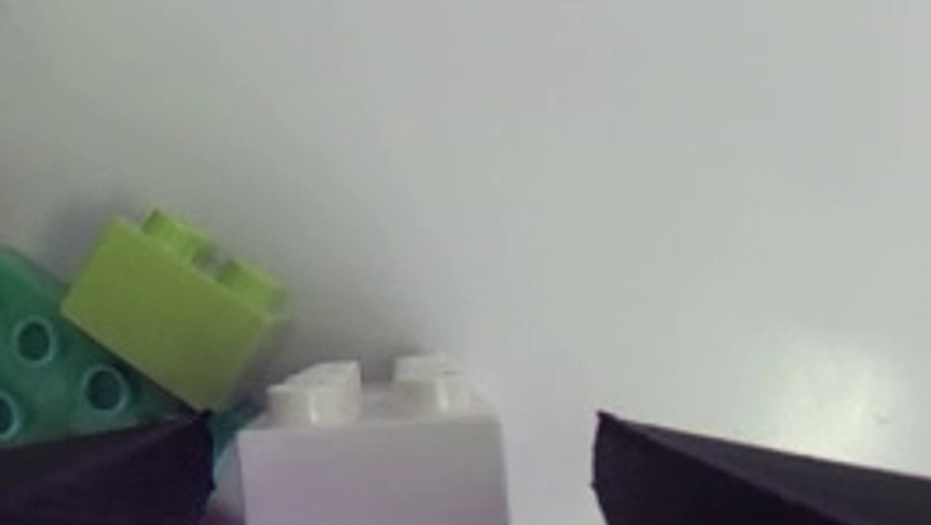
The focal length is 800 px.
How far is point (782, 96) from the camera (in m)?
0.158
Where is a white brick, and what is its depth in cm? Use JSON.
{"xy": [372, 481], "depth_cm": 9.3}
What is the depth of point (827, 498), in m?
0.066
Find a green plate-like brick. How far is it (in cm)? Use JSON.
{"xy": [43, 351], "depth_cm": 13.1}
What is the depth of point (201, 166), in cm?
15.5
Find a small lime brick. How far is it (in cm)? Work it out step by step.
Position in the image: (173, 295)
Edge pixels: (135, 367), (213, 247)
Apparent size = √((213 - 135)² + (367 - 247)²) = 143 px
Real size ≈ 2.3 cm
Distance = focal length · real size / apparent size = 800 · 2.3 / 143 = 12.9 cm
